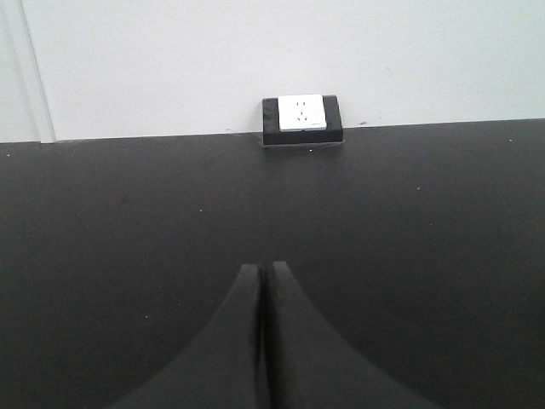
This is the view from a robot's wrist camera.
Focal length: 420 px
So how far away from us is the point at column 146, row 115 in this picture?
Estimated at 81.9 centimeters.
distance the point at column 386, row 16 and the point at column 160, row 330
About 66.6 centimeters, straight-line.
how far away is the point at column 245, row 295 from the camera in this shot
The camera is 9.4 centimeters from the point at column 245, row 295.
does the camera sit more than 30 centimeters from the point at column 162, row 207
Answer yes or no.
Yes.
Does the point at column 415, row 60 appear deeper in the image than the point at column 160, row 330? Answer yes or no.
Yes.
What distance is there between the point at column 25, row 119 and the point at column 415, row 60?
That's roughly 75.7 centimeters.
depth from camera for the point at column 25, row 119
The depth is 81.0 centimeters.
